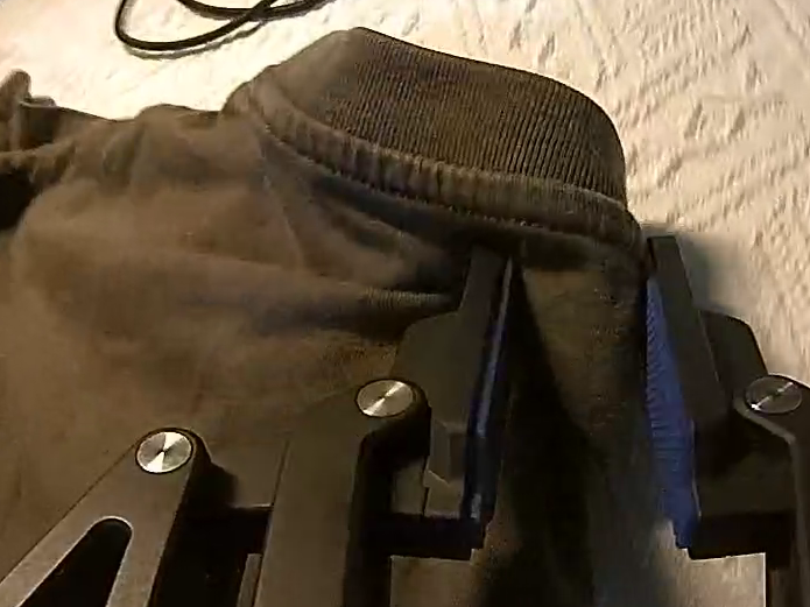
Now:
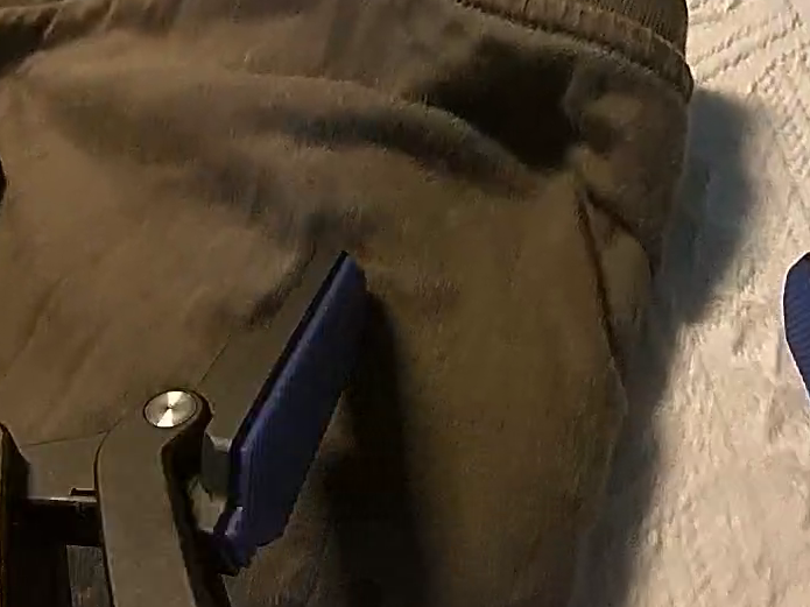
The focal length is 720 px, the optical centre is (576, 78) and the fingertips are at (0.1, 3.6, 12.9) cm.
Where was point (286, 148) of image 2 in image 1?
[222, 334]
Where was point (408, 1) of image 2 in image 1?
[317, 185]
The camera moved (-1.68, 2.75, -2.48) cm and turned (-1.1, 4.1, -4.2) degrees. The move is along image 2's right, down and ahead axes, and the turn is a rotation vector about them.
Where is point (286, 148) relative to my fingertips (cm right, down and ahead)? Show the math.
Match in image 1: (222, 334)
Lens distortion: too large to triangulate
Depth: about 12.7 cm
Right of the camera: about -5.5 cm
Down from the camera: about 1.3 cm
Offset = (right, down, depth) - fingertips = (-5.5, 1.3, 12.7) - (0.1, 3.6, 12.9) = (-5.6, -2.3, -0.2) cm
If I closed now, would that point be between the fingertips? no
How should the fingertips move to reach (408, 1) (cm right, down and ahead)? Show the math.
Match in image 1: (317, 185)
Lens distortion: small
Corrected for the turn = (317, 185) rotated by (1.1, -4.1, 4.2) degrees = (251, 152)
Parallax in x = 251 - 408 = -157 px
Pixels from centre = 251 - 576 = -325 px
Depth = (focal length * move right - pixels from centre * move ahead) / parallax = (720 * (-1.68) - (-325) * (-2.48)) / (-157) = (-1209.6 - 806) / (-157) = -2015.6 / (-157) = 12.8 cm
Right of the camera = (x - centre x) * depth / focal length = (408 - 576) * 12.8 / 720 = -3.0 cm
Down from the camera = (y - centre y) * depth / focal length = (1 - 78) * 12.8 / 720 = -1.4 cm
Offset = (right, down, depth) - fingertips = (-3.0, -1.4, 12.8) - (0.1, 3.6, 12.9) = (-3.1, -5.0, -0.1) cm
If I closed now, would that point be between the fingertips? no
